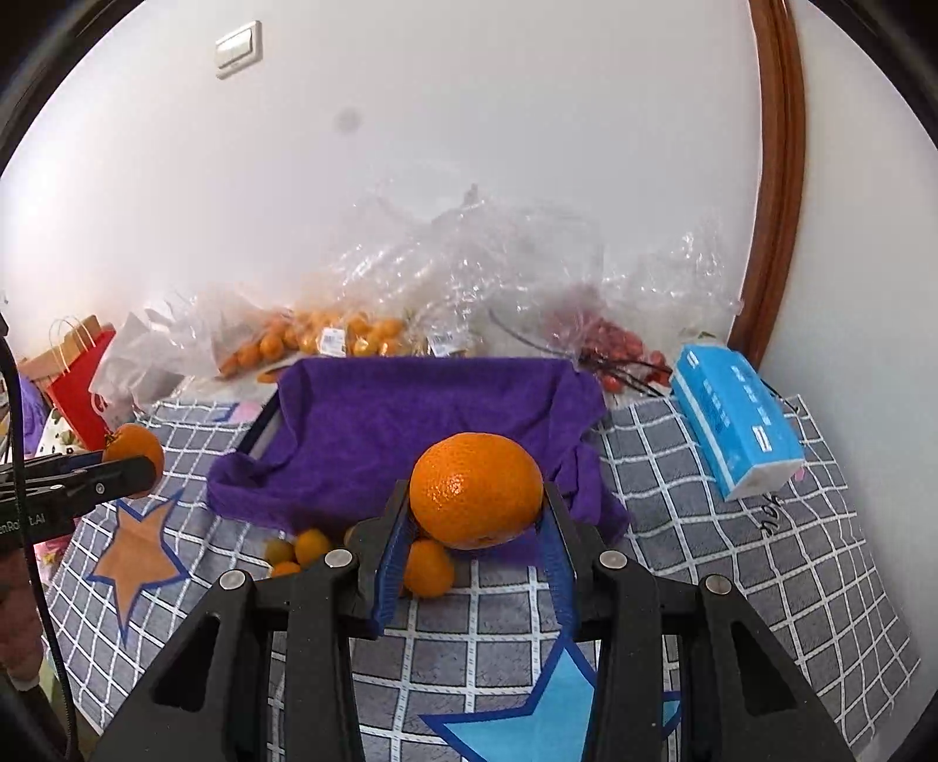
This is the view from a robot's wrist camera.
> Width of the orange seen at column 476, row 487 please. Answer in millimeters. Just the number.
37
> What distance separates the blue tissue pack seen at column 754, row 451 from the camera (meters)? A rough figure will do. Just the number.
0.23
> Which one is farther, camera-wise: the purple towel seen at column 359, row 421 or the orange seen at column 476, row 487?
purple towel
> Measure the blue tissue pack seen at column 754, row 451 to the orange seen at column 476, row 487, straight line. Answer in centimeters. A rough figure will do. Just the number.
26
